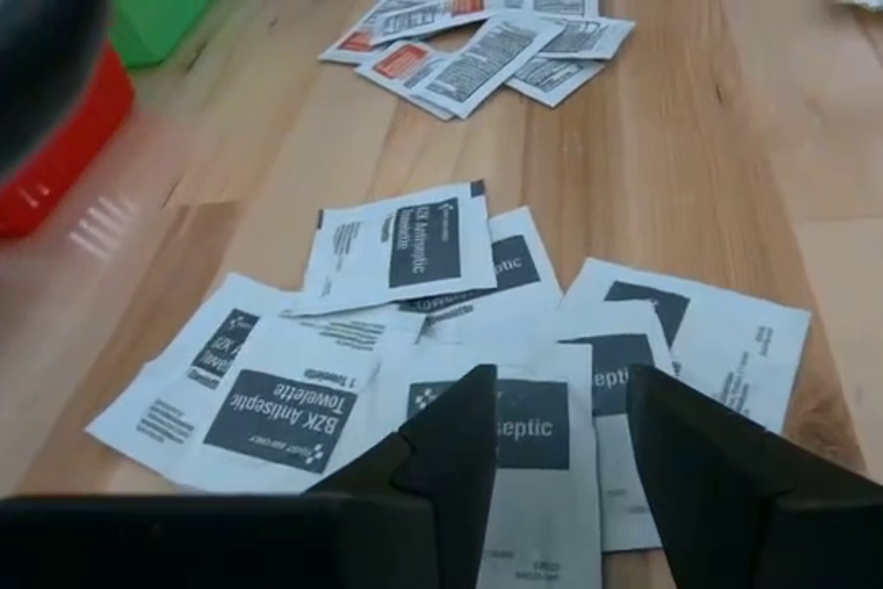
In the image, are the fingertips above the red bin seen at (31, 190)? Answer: nope
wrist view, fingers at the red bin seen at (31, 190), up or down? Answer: up
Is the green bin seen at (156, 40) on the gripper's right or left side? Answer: left
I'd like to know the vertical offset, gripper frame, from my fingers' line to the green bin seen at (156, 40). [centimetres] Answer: up: 8.8
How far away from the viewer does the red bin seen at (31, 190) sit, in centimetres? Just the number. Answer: 19.6
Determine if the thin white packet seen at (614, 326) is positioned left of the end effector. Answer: nope
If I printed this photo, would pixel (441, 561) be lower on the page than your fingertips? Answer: yep
